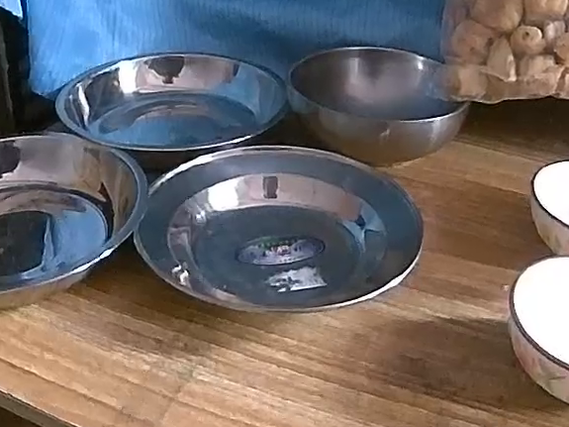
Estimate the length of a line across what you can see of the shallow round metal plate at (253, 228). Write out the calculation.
Actual span ≈ 15.2 cm
Edge pixels: (137, 229), (422, 229)
Span in pixels = 422 - 137 = 285 px
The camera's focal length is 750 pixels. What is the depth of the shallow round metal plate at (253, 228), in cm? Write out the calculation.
Distance from the camera = focal length × actual span / span in pixels = 750 × 15.2 / 285 = 40.0 cm
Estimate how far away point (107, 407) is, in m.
0.326
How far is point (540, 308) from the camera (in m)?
0.330
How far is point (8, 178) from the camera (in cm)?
44.6
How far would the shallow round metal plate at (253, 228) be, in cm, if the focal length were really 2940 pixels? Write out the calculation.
Distance from the camera = focal length × actual span / span in pixels = 2940 × 15.2 / 285 = 156.8 cm
